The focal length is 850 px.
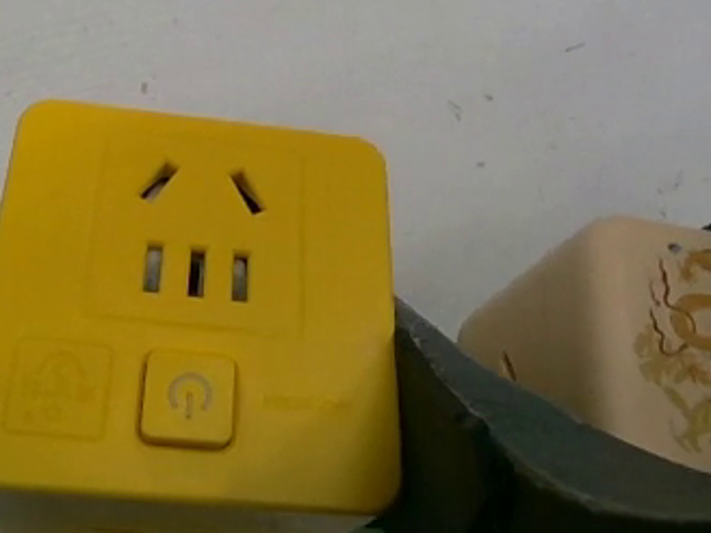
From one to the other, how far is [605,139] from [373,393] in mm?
204

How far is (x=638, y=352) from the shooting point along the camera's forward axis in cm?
13.7

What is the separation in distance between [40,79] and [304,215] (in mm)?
134

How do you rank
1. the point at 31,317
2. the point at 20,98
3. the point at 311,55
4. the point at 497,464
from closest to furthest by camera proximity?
1. the point at 497,464
2. the point at 31,317
3. the point at 20,98
4. the point at 311,55

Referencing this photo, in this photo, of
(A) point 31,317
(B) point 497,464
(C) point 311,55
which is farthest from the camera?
(C) point 311,55

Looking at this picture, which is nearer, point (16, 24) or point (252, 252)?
point (252, 252)

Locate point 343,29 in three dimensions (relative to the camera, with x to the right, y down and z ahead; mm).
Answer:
(-4, -77, 272)

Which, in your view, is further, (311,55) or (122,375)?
(311,55)

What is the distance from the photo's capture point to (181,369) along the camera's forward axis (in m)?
0.11

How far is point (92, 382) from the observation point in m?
0.11

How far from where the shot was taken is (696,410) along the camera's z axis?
0.444 feet

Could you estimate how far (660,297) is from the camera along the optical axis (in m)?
0.14

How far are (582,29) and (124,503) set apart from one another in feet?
0.86

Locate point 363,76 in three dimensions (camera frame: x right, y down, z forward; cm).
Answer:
(0.2, -6.0, 26.7)

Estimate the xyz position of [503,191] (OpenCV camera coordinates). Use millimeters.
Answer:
(45, -24, 270)

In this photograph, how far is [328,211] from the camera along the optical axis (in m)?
0.13

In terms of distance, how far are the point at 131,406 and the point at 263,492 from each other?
0.065 ft

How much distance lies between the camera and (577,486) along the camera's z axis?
0.08 m

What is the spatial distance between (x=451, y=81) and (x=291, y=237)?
0.565 feet

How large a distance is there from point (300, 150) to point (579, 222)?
167mm

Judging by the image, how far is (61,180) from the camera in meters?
0.12

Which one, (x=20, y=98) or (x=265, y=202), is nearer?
(x=265, y=202)

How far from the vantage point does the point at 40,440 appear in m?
0.10
